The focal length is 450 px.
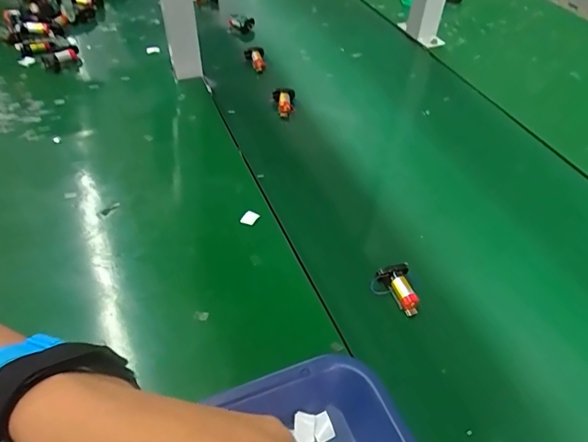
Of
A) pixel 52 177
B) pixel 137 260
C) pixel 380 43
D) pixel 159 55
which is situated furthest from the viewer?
pixel 380 43

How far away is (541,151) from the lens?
587 mm

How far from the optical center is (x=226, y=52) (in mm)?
797

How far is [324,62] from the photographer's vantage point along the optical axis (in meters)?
0.77

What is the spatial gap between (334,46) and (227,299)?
1.799 feet

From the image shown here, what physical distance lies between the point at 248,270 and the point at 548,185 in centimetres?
40.1

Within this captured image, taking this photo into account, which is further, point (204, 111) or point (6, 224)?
point (204, 111)

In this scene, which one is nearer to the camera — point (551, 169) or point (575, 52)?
point (551, 169)

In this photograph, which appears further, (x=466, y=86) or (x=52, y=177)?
(x=466, y=86)

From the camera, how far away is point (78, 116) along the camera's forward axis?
24.34 inches

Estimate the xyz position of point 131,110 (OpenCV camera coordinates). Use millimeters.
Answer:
(-228, -155, 630)

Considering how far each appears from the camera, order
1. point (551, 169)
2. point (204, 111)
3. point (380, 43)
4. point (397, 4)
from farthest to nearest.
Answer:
point (397, 4) > point (380, 43) > point (204, 111) > point (551, 169)

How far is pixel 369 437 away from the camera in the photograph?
334 millimetres

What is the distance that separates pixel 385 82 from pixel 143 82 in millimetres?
384

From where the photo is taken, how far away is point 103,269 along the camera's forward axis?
1.441 feet

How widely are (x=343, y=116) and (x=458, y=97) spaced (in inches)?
7.34

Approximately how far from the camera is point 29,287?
0.44m

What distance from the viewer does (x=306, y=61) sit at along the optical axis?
779 millimetres

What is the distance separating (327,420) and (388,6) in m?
0.85

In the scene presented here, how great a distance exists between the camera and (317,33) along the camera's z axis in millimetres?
815

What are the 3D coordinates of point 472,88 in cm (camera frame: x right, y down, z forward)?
(28.1, -20.9, 70.6)

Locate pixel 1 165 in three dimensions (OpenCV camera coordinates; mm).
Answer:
(-339, -64, 521)

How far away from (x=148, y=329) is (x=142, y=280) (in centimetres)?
4.7
